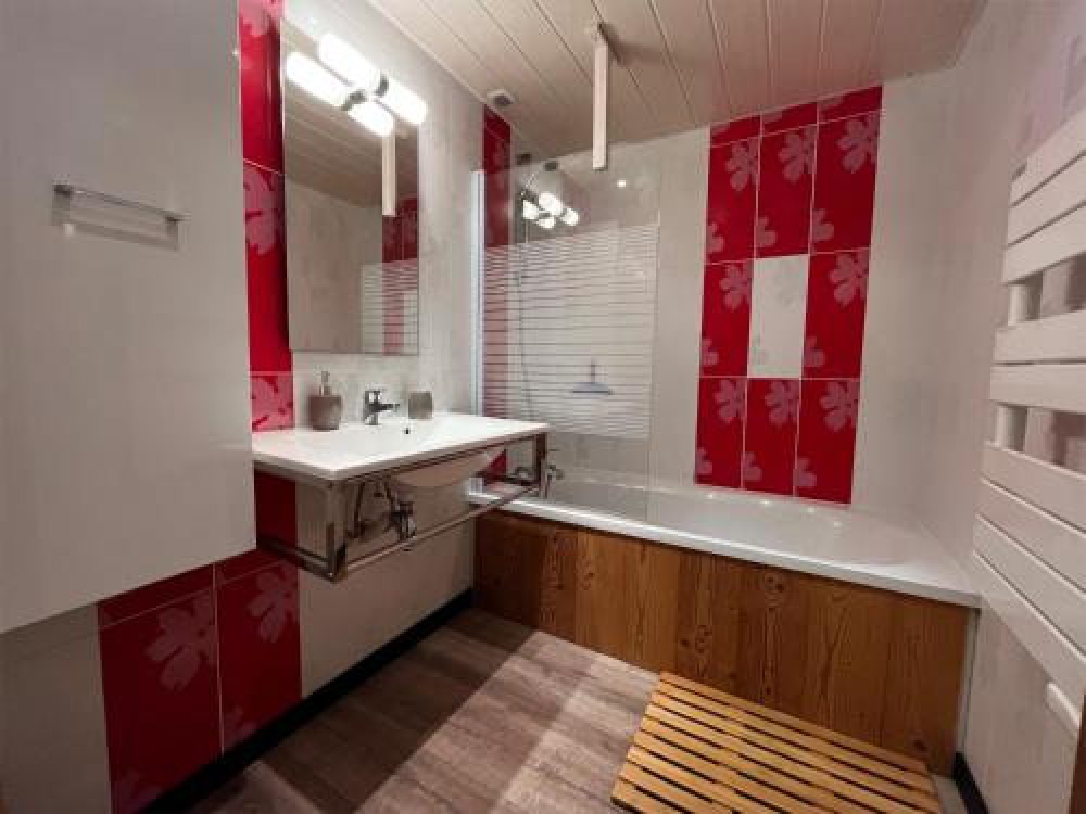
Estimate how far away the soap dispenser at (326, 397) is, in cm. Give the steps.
Opposite edges: (325, 370), (324, 430)
Actual size ~ 17.9 cm
Size in the image = sqrt((325 - 324)**2 + (430 - 370)**2) = 60 px
Focal length ~ 450 px
Depth = focal length * actual size / size in the image = 450 * 17.9 / 60 = 134.2 cm
